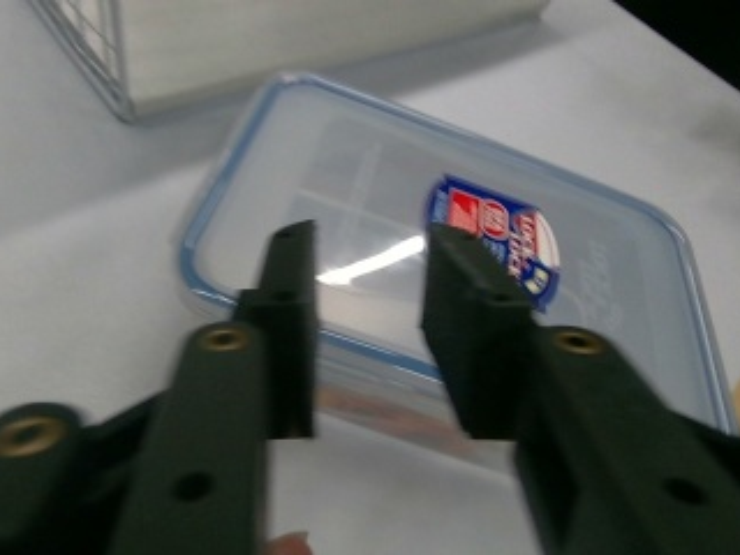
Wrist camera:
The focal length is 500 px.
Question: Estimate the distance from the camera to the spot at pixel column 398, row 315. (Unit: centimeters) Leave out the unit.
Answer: 16.3

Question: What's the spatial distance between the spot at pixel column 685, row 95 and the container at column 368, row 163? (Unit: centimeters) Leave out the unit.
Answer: 42.8

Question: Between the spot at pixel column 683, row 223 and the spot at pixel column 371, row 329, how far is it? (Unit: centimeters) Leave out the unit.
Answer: 30.0

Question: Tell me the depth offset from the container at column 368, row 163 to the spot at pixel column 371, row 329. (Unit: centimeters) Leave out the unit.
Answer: -3.7

